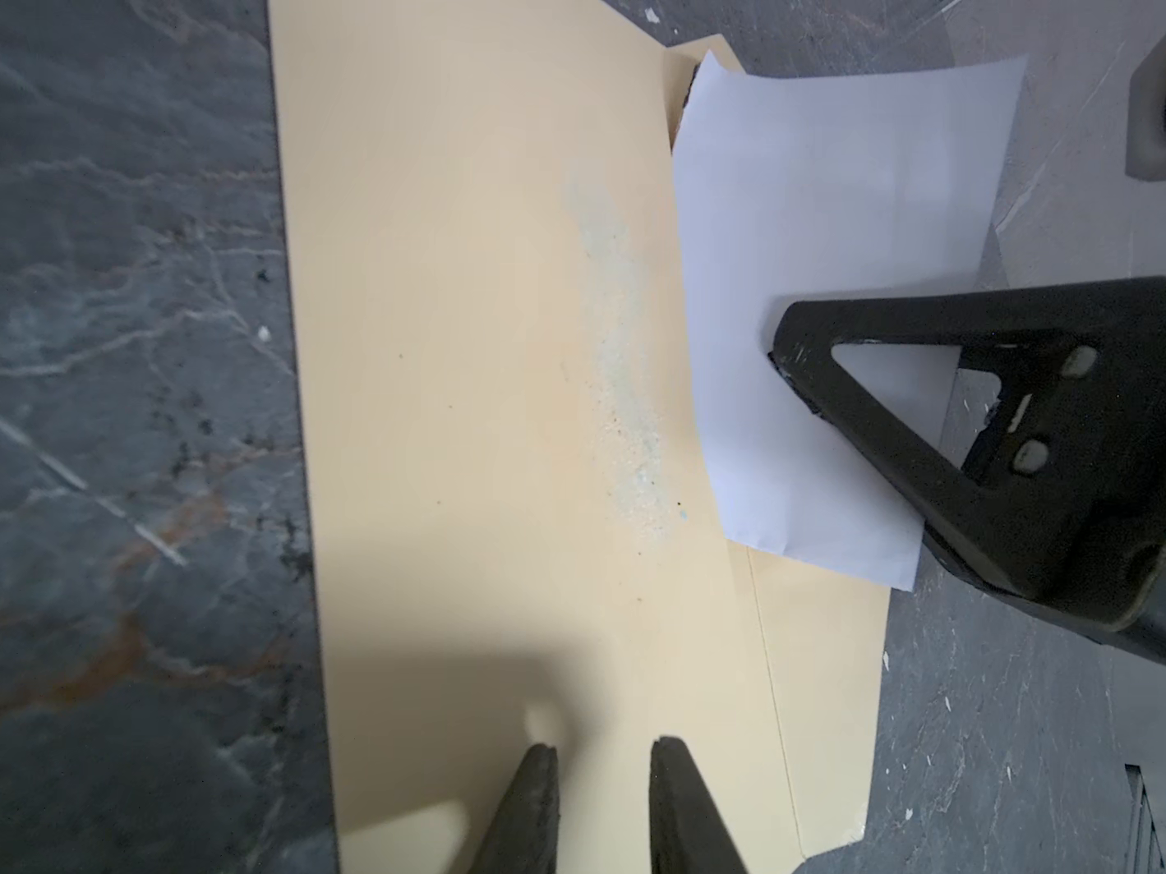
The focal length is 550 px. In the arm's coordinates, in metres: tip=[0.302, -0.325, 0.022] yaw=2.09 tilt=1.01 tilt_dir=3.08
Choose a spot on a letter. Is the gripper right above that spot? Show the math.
Letter: at (822, 255)
Where the gripper would land: (564, 777)
Gap right in the picture ≈ 0.058 m
Gap up in the picture ≈ 0.116 m
Picture right, in the arm's axes = (cos(yaw), sin(yaw)) = (cos(2.09), sin(2.09)) = (-0.496, 0.868)
Picture up, in the arm's axes = (-sin(yaw), cos(yaw)) = (-0.868, -0.496)
Move = gap right × picture right + gap up × picture up = 0.058 × (-0.496, 0.868) + 0.116 × (-0.868, -0.496) = (-0.129, -0.007) m
Target = tip + move = (0.302, -0.325) + (-0.129, -0.007) = (0.173, -0.332) m
Length of the move = √((-0.129)² + (-0.007)²) = 0.129 m
Lined up (within 0.02 m)? 0.129 ≥ 0.02, so no
